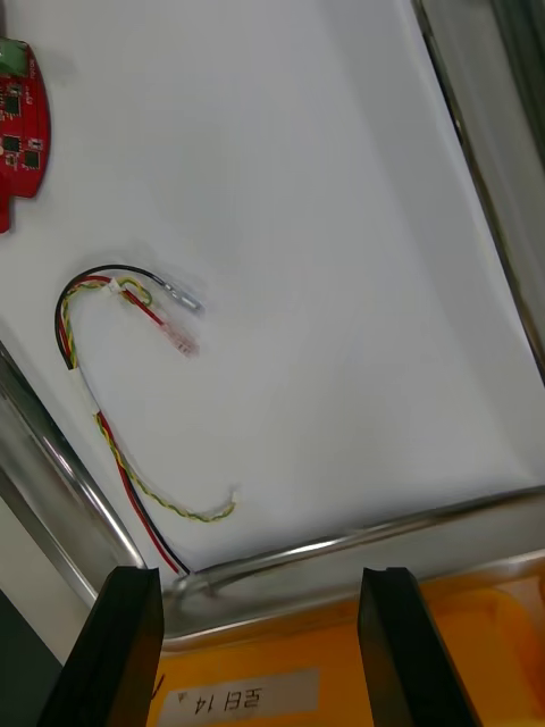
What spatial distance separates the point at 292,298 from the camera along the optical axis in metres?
0.179

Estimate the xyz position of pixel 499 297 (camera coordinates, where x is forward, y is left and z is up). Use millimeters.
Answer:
(165, -87, 24)

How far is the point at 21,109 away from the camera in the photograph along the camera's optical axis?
0.168 m

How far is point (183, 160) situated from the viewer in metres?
0.168

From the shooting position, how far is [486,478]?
7.56 inches

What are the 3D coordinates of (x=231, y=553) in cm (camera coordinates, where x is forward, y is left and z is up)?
(23.3, 1.7, -10.0)

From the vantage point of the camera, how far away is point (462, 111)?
144mm

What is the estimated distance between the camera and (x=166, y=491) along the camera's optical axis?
0.740 ft

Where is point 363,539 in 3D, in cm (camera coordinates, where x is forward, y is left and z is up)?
(21.0, -4.7, -8.3)

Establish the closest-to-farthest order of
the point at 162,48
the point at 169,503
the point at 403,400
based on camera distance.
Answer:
the point at 162,48 < the point at 403,400 < the point at 169,503

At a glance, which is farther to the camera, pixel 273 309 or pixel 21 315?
pixel 21 315

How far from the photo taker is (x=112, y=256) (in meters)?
0.186

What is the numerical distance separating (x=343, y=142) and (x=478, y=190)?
50 mm

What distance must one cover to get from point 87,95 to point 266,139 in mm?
69

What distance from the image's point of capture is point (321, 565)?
211 millimetres

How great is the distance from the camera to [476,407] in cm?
18.1

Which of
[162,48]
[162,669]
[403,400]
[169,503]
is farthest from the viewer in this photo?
[162,669]

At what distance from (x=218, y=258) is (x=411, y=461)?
12.0 cm

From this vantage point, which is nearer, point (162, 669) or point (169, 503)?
point (169, 503)

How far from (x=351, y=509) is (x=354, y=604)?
0.133 ft

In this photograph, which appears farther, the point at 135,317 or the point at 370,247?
the point at 135,317

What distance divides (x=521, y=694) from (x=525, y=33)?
0.224 metres

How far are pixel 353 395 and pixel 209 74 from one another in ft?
0.436
